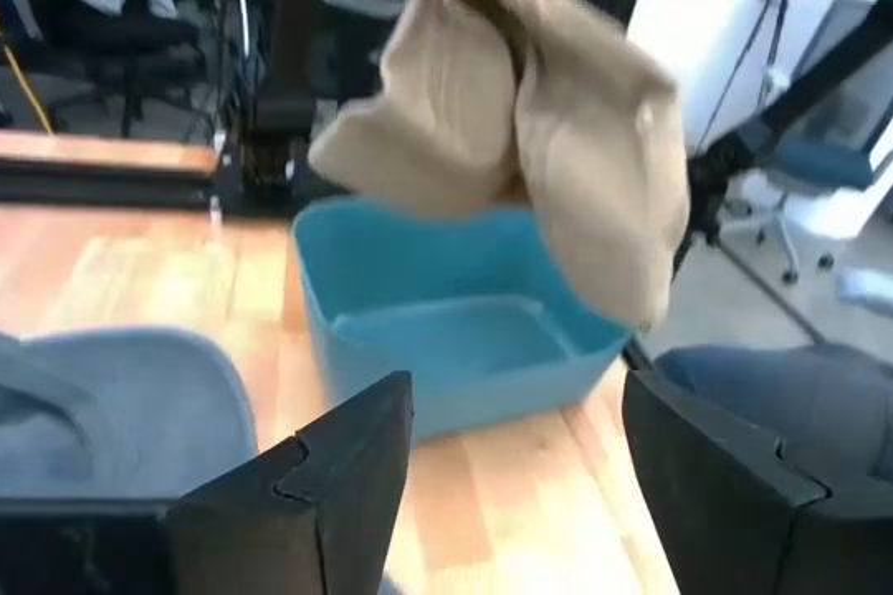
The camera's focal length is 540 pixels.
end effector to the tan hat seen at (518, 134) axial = 130 mm
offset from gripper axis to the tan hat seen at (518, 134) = 7 mm to the right and 46 mm up
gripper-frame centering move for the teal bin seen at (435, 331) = 51 mm to the left and 156 mm down
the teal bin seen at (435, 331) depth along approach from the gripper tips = 402 mm
